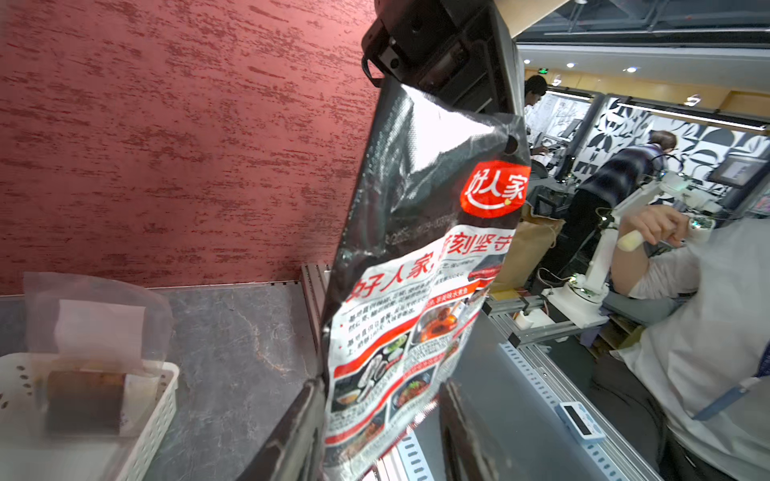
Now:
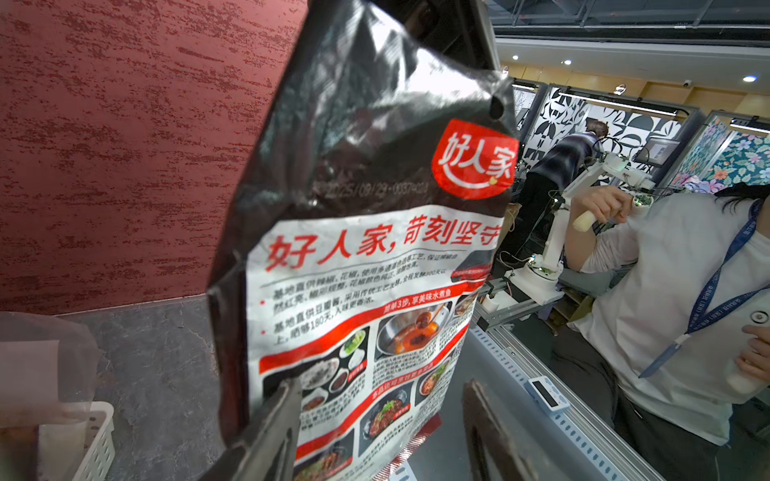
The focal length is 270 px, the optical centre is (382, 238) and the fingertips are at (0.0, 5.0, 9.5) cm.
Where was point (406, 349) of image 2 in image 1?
[428, 337]
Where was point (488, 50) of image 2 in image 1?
[509, 89]
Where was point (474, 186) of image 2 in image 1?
[491, 207]
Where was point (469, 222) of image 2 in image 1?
[486, 235]
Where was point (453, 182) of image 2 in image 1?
[474, 206]
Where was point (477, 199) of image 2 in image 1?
[493, 217]
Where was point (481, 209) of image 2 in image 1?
[496, 224]
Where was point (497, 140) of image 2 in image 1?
[512, 169]
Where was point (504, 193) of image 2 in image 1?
[517, 210]
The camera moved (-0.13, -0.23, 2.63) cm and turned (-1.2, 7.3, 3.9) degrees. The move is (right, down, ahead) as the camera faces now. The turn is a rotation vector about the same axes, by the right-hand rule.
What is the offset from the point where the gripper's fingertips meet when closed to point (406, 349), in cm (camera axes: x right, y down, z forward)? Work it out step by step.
Match in image 1: (428, 337)
Lens distortion: small
Without the rotation = (428, 337) rotated by (1.2, -7.3, -3.9) degrees = (399, 327)
Disparity in y = 327 - 349 = -22 px
Pixels from centre = 327 - 238 = 89 px
Depth = (focal length × move down - pixels from centre × move ahead) / disparity = (270 × (-0.23) - 89 × 2.63) / (-22) = (-62.1 - 234.07) / (-22) = -296.17 / (-22) = 13.5 cm
Right of the camera ≈ 1.2 cm
Down from the camera ≈ 5.2 cm
From the fingertips = (right, down, depth) - fingertips = (1.2, 5.2, 13.5) - (0.0, 5.0, 9.5) = (1.2, 0.2, 4.0) cm
Between the fingers? no
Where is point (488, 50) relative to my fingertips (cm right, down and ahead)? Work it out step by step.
Match in image 1: (509, 89)
Lens distortion: small
Without the rotation = (509, 89) rotated by (1.2, -7.3, -3.9) degrees = (460, 82)
Disparity in y = 82 - 50 = 32 px
Pixels from centre = 82 - 238 = -156 px
Depth = (focal length × move down - pixels from centre × move ahead) / disparity = (270 × (-0.23) - (-156) × 2.63) / 32 = (-62.1 - (-410.28)) / 32 = 348.18 / 32 = 10.9 cm
Right of the camera ≈ 4.3 cm
Down from the camera ≈ -7.1 cm
From the fingertips = (right, down, depth) - fingertips = (4.3, -7.1, 10.9) - (0.0, 5.0, 9.5) = (4.3, -12.1, 1.4) cm
Between the fingers? no
